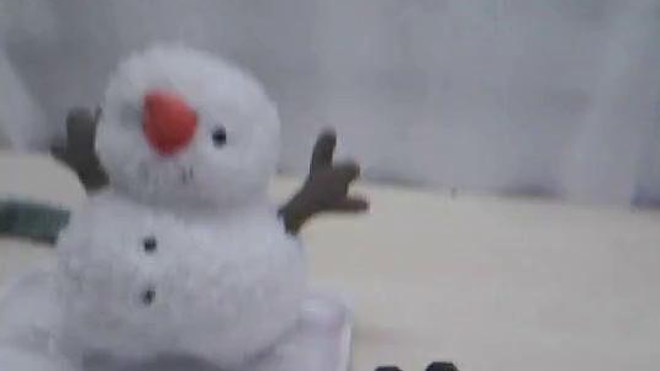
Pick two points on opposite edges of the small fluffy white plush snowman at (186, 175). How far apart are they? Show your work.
Real span ≈ 18.6 cm
Opposite edges: (177, 354), (193, 50)
Apparent span = √((193 - 177)² + (354 - 50)²) = 304 px
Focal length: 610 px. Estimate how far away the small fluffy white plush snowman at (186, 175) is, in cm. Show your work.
Depth = focal length × real span / apparent span = 610 × 18.6 / 304 = 37.3 cm
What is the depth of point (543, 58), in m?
0.67
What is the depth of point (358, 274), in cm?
54.8
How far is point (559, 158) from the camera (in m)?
0.73
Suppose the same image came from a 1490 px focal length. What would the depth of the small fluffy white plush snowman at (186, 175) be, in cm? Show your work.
Depth = focal length × real span / apparent span = 1490 × 18.6 / 304 = 91.2 cm
